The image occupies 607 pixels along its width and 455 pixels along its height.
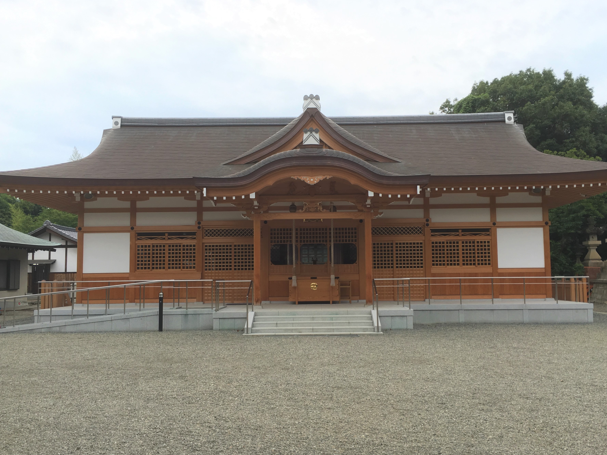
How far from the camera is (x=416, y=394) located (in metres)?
5.26

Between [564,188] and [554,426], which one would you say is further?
[564,188]

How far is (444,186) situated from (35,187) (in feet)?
34.0

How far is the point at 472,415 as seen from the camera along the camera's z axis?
4.52 m

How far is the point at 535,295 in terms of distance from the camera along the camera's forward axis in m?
12.5

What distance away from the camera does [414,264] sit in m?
12.5

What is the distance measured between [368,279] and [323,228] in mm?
2311

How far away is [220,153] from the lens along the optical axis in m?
14.3

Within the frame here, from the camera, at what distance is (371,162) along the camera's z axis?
13118 mm

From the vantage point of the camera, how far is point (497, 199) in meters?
12.7

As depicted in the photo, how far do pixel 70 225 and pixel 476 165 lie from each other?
37.2m

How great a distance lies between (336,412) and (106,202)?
407 inches

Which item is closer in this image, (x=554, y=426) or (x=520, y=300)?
(x=554, y=426)

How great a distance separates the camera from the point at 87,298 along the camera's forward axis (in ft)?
38.3

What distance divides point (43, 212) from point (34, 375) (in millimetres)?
39979

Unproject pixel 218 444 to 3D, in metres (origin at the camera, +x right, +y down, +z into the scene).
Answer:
(-0.72, 1.83, 3.93)

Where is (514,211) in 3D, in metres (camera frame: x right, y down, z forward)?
(5.85, -0.44, 12.66)

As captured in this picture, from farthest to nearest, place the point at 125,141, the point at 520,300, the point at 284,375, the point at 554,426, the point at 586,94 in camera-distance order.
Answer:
the point at 586,94 → the point at 125,141 → the point at 520,300 → the point at 284,375 → the point at 554,426

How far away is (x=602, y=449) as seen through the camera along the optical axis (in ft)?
12.1

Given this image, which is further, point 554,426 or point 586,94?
point 586,94

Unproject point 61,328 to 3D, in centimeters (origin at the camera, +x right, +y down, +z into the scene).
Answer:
(-553, 230, 1073)

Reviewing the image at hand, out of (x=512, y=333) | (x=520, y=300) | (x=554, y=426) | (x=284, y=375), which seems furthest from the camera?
(x=520, y=300)

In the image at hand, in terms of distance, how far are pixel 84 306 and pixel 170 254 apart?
248 cm
